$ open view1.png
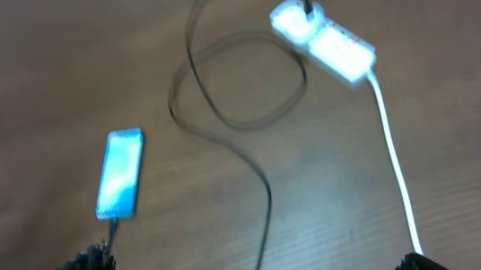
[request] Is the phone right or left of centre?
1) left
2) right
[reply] 1)
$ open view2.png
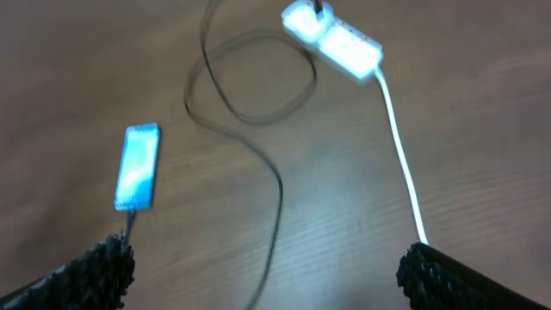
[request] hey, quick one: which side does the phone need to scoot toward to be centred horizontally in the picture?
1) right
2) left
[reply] 1)
